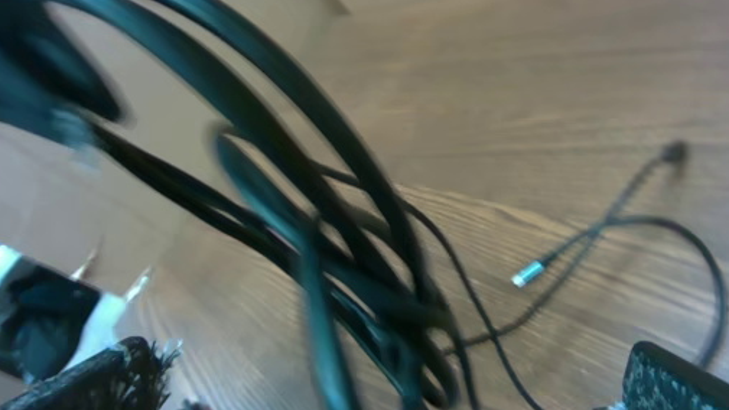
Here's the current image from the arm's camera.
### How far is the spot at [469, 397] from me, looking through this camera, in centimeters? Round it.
38 centimeters.

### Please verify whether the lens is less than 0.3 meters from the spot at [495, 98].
no

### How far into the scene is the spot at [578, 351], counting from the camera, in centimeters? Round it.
I'd say 35 centimeters.

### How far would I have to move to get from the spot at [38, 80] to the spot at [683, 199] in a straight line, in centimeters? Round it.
Just about 41 centimeters.

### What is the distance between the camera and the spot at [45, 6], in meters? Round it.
The camera is 0.09 meters from the spot at [45, 6].

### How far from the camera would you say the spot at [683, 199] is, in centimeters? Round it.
I'd say 35 centimeters.

